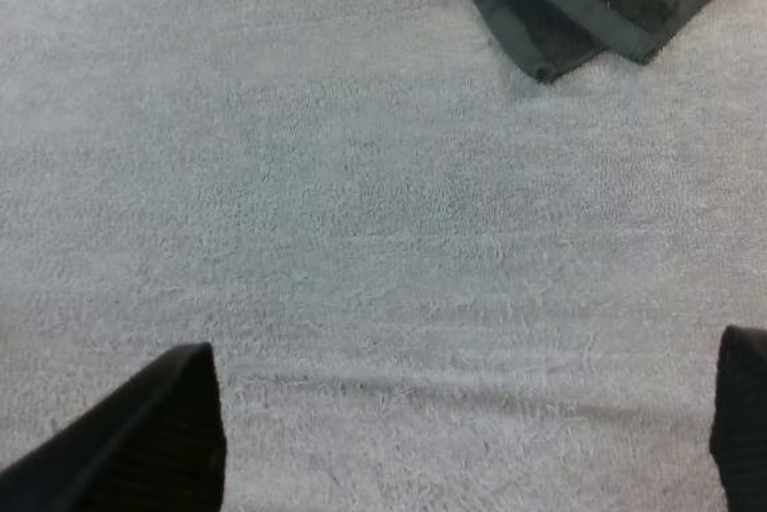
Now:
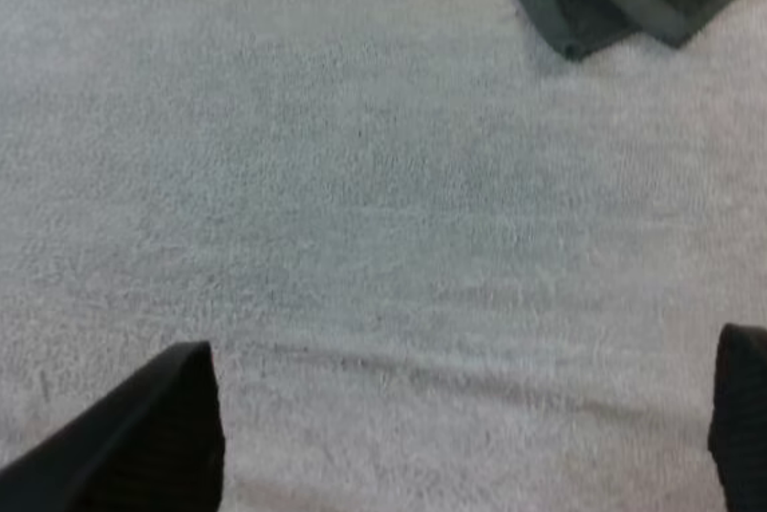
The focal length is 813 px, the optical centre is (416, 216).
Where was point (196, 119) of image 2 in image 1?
[188, 165]
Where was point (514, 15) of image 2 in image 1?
[487, 44]
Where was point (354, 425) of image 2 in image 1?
[356, 448]
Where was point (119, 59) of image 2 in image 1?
[112, 114]
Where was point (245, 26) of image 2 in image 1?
[231, 73]
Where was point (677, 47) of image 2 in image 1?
[644, 63]
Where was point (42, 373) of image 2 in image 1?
[52, 421]
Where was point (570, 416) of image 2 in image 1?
[565, 421]
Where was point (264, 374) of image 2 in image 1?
[267, 405]
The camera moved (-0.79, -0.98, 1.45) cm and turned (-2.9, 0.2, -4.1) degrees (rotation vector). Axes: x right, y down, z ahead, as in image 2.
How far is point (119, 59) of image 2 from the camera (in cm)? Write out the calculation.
Match in image 1: (112, 114)
Lens distortion: small
Without the rotation = (112, 114) rotated by (2.9, -0.2, 4.1) degrees = (116, 50)
Disparity in y = 50 - 59 = -9 px, too small to triangulate
Depth ≈ 53.8 cm
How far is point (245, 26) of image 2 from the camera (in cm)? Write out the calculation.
Match in image 1: (231, 73)
Lens distortion: small
Without the rotation = (231, 73) rotated by (2.9, -0.2, 4.1) degrees = (238, 17)
Disparity in y = 17 - 26 = -9 px, too small to triangulate
Depth ≈ 52.3 cm
